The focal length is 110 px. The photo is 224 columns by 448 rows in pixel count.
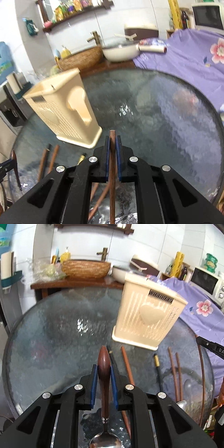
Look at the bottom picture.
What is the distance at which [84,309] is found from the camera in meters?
0.36

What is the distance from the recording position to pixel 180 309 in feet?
0.61

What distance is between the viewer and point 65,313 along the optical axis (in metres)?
0.32

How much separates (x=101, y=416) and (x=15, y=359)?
222 mm

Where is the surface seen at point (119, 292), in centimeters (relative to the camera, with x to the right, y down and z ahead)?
(4.5, -25.1, 57.8)

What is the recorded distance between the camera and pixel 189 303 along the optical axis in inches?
27.70

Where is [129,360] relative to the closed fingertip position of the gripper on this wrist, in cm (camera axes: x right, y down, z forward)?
(4.9, 1.7, 10.7)

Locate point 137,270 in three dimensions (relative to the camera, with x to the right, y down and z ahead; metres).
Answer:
(0.215, -0.528, 0.725)

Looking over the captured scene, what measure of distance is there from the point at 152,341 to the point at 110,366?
0.19 metres

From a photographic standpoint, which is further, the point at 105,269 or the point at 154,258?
the point at 154,258

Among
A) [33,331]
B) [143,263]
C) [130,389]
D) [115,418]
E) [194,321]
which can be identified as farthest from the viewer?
[143,263]

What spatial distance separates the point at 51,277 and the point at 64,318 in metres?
0.54

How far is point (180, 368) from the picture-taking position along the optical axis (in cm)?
24.8

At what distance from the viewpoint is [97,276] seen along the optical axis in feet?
2.22

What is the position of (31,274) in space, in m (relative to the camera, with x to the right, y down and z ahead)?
(-0.563, -0.452, 0.491)

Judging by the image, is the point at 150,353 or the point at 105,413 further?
the point at 150,353

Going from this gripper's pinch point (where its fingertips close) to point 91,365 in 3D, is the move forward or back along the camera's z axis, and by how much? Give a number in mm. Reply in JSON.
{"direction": "forward", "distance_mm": 78}

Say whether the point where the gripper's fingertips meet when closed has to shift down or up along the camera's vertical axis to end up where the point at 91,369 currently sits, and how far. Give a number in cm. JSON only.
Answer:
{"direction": "down", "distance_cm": 2.6}

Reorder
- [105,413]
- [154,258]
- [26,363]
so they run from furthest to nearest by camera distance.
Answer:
[154,258]
[26,363]
[105,413]

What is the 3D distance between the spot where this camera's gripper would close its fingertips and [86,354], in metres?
0.11

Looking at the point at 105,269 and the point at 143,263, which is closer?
the point at 105,269

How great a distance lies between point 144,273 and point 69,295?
644 millimetres

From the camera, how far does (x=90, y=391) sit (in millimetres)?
71

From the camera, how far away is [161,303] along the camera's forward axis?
0.621 ft

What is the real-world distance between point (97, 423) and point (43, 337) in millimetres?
232

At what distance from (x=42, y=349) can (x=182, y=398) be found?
353mm

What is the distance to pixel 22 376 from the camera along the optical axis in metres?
0.14
